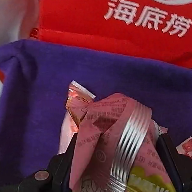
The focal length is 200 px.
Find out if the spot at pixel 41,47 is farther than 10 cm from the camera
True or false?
True
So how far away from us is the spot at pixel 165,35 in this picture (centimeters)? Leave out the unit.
20.3
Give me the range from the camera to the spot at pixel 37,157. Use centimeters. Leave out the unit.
17.3
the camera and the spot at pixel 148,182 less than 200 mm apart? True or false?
True
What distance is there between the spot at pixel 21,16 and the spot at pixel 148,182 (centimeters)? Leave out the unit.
21.2
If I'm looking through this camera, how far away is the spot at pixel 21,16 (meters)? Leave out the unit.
0.202
